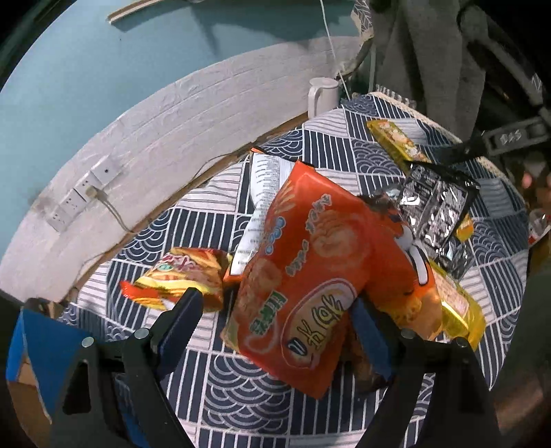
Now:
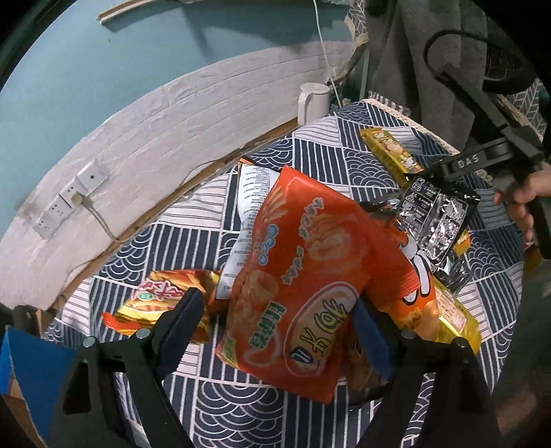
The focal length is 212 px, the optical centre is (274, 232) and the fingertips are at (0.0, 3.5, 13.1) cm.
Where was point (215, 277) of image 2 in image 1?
[229, 257]
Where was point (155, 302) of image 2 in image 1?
[173, 272]
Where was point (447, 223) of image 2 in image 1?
[447, 210]
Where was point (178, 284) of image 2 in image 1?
[196, 259]
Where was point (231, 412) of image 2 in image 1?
[241, 386]
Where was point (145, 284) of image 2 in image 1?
[165, 257]
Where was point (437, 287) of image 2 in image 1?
[439, 273]
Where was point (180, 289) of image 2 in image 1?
[197, 264]
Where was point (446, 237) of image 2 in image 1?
[447, 224]
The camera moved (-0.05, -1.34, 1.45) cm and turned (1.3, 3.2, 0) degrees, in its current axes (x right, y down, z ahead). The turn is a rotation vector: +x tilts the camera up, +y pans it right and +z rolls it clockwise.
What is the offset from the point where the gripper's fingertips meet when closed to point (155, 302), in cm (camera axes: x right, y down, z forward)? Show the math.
Same point in image 1: (173, 272)
Lens distortion: too large to triangulate
Depth by eye ≈ 11.8 cm
Right of the camera ≈ -7.8 cm
Down from the camera ≈ 4.6 cm
From the fingertips = (right, down, depth) - fingertips = (-7.8, 4.6, 11.8) - (0.0, 3.5, 13.1) = (-7.8, 1.1, -1.3) cm
Between the fingers? no
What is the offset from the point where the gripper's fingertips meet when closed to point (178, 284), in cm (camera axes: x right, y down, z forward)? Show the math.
Same point in image 1: (196, 259)
Lens distortion: too large to triangulate
Depth by eye ≈ 14.0 cm
Right of the camera ≈ -7.0 cm
Down from the camera ≈ 3.8 cm
From the fingertips = (right, down, depth) - fingertips = (-7.0, 3.8, 14.0) - (0.0, 3.5, 13.1) = (-7.0, 0.3, 0.9) cm
Between the fingers? no
